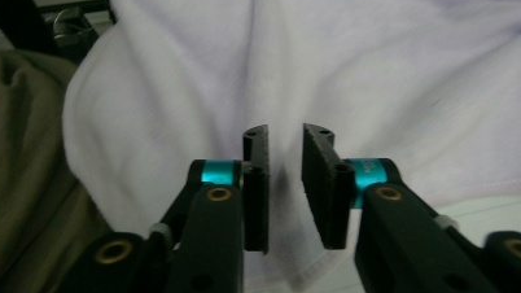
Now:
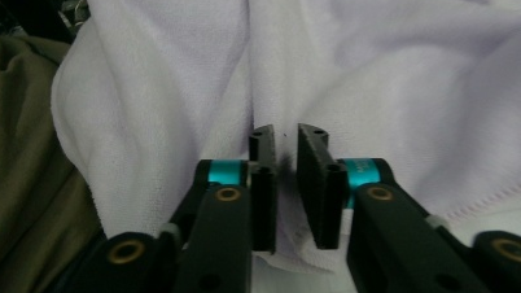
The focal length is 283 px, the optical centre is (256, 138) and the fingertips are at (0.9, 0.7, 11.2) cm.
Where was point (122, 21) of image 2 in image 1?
[153, 38]
